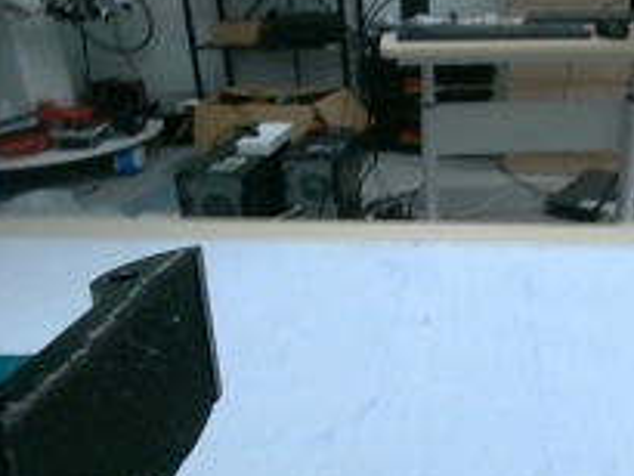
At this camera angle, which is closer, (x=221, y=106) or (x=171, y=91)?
(x=221, y=106)

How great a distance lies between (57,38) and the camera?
3.176 metres

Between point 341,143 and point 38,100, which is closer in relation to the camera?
point 341,143

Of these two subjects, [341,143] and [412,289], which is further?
[341,143]

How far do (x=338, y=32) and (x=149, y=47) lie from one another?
979 millimetres

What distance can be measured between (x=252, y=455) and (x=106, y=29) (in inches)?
140.38

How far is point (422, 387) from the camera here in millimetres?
307

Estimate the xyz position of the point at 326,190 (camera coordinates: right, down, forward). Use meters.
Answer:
(0.031, -0.130, 1.855)

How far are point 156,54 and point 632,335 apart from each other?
347.8 cm

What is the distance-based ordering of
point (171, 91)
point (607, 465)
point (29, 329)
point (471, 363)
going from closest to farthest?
1. point (607, 465)
2. point (471, 363)
3. point (29, 329)
4. point (171, 91)

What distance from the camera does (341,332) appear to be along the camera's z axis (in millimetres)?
362

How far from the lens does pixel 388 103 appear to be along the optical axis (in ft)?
9.695

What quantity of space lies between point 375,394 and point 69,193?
271.8cm

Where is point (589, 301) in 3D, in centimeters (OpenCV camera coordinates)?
(15.4, 3.6, 36.3)

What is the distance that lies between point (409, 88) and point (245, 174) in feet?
4.667

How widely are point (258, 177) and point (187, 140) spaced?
69.68 inches

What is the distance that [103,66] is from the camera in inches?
141.99

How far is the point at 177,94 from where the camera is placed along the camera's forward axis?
141.32 inches

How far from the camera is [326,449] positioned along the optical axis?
10.93 inches

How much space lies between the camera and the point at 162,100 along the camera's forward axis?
3.613 meters

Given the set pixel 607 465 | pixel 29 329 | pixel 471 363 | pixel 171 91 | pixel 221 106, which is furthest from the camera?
pixel 171 91

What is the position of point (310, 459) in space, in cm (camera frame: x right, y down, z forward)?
(-0.2, 8.9, 27.4)

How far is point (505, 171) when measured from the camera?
274.1 centimetres
